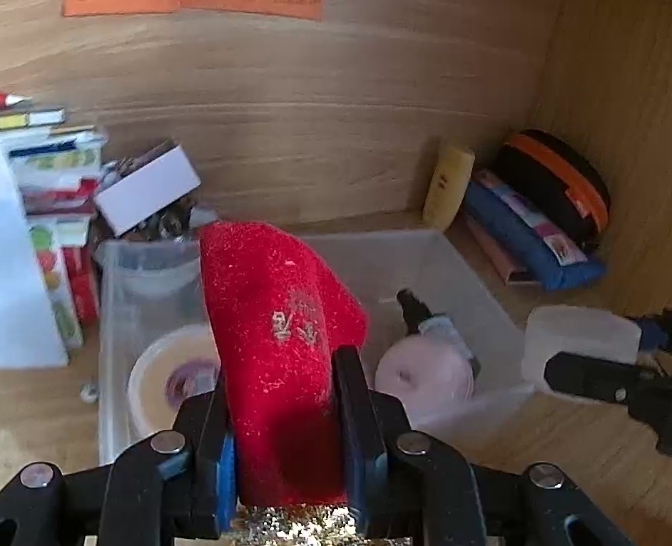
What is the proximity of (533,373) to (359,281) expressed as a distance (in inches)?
7.41

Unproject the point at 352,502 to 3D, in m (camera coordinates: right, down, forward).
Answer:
(0.004, 0.045, 0.079)

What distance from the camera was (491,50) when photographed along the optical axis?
16.69 inches

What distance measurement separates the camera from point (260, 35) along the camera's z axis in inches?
12.32

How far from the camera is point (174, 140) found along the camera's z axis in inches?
13.22

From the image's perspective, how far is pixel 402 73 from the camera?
0.398 meters

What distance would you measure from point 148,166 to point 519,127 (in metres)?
0.461

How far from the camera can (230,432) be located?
0.087 meters

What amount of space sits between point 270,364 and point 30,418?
23.8 centimetres

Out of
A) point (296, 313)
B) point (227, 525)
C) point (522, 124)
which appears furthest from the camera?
point (522, 124)

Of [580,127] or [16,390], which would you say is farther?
[580,127]

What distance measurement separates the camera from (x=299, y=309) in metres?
0.102

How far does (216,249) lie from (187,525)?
6.5 cm

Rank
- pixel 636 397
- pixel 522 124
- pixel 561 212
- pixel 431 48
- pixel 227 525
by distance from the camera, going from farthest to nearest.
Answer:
pixel 522 124, pixel 561 212, pixel 431 48, pixel 636 397, pixel 227 525

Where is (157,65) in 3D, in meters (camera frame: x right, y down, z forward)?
(-0.135, -0.160, 0.290)

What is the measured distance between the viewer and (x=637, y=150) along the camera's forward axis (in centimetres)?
38.6

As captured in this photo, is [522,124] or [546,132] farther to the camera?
[522,124]

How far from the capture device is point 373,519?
6.9 cm

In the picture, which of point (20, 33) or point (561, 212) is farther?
point (561, 212)

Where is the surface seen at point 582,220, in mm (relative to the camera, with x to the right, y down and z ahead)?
(264, -52, 413)

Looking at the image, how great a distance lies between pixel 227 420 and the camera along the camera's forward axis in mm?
89

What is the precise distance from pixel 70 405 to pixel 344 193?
13.18 inches

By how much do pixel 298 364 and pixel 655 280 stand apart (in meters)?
0.475
